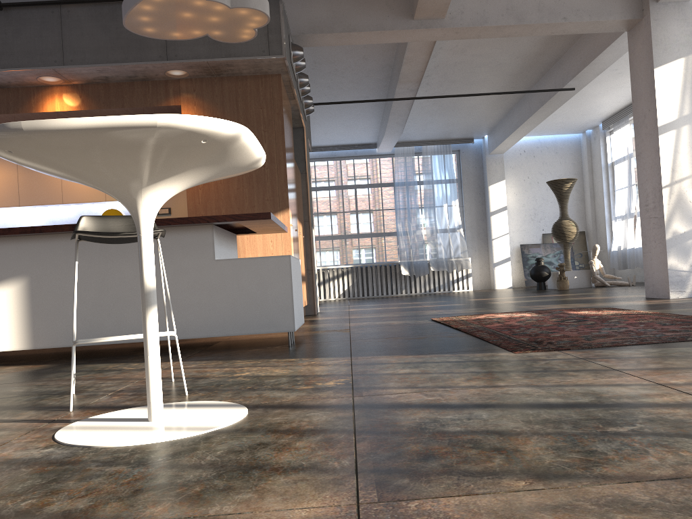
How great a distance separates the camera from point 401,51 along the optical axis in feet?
27.8

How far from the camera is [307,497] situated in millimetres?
1240

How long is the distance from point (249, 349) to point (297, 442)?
2.70 metres

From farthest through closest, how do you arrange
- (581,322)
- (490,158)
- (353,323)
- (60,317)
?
1. (490,158)
2. (353,323)
3. (581,322)
4. (60,317)

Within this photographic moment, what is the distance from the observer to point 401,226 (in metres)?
15.6

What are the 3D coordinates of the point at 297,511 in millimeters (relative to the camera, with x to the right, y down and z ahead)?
(-144, 465, 1163)

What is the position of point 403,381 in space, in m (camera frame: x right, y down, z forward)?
(0.14, 0.46, 2.55)

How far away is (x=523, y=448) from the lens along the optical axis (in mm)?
1482

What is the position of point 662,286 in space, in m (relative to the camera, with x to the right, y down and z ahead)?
(3.46, 0.17, 7.11)

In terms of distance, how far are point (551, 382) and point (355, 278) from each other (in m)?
13.1

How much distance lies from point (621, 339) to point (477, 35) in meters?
5.11

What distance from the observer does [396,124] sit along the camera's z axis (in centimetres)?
1178

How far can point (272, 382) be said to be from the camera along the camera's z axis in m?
2.76

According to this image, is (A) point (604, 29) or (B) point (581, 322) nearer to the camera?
(B) point (581, 322)

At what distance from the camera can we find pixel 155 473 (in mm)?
1472

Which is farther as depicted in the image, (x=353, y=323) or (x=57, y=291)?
(x=353, y=323)

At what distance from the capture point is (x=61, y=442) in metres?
1.84

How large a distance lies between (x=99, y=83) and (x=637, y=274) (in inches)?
469

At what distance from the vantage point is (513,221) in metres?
15.9

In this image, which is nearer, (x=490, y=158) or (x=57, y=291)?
(x=57, y=291)

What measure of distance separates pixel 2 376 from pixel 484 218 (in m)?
13.5

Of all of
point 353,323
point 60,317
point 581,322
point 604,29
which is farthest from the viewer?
point 604,29

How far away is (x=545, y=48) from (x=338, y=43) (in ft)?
13.1
